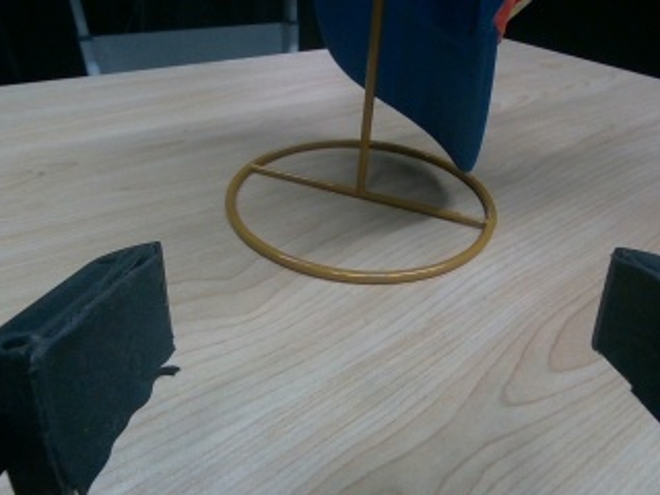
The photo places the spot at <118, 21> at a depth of 64.7 inches.
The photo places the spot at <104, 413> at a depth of 2.8 inches.
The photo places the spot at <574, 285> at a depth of 8.5 inches.
